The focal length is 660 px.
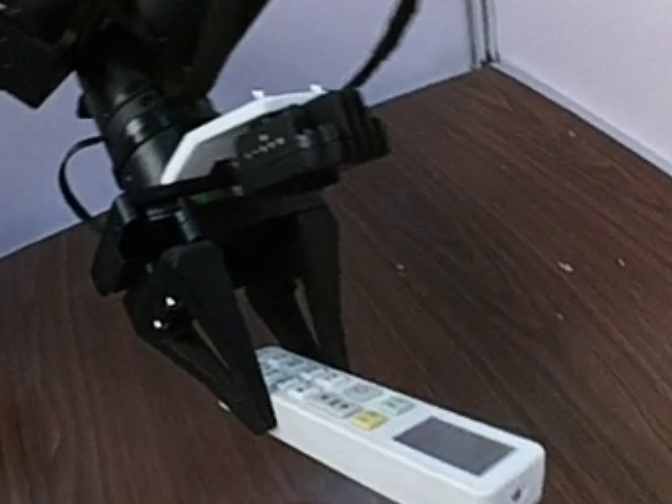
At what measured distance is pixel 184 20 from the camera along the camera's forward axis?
0.26m

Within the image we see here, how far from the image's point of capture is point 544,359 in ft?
1.51

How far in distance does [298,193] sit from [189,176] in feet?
0.16

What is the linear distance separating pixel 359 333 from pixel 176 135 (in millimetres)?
277

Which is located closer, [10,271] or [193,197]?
[193,197]

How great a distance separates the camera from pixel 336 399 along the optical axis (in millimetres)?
242

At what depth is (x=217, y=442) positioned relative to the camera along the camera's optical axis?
1.486 ft

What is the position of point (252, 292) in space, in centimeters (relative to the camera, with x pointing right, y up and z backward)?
(-4.1, -2.0, -31.9)

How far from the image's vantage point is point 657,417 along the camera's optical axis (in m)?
0.41

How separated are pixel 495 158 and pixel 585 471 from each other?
1.200 ft

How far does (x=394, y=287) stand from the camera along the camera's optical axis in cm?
54.7

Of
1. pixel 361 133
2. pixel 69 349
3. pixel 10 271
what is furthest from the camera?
pixel 10 271

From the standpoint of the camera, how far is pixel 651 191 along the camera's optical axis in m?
0.58

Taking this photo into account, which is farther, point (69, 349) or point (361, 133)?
point (69, 349)

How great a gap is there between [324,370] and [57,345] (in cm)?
38.2

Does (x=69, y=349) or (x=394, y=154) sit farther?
(x=394, y=154)

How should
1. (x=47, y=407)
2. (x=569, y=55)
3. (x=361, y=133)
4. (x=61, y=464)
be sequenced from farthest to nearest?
(x=569, y=55)
(x=47, y=407)
(x=61, y=464)
(x=361, y=133)

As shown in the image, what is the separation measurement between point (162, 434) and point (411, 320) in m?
0.21

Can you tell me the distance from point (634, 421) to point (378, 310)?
0.715 feet

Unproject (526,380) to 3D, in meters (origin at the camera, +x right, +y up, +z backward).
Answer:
(0.136, -0.091, -0.451)

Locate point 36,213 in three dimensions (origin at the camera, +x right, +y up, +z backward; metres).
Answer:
(-0.368, 0.050, -0.756)

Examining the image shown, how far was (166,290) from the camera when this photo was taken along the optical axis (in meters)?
0.25

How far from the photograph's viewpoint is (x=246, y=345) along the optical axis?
25.0cm
